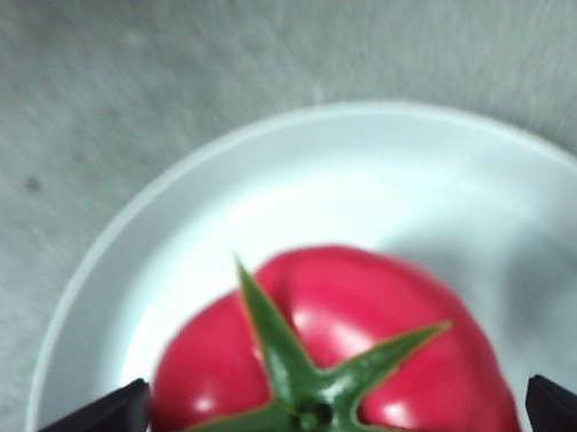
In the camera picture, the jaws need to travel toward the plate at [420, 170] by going up.
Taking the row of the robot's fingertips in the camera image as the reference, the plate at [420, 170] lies above it.
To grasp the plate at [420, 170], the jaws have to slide right.
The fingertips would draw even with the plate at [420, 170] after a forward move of 0.046m.
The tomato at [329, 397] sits 0.086m from the camera.
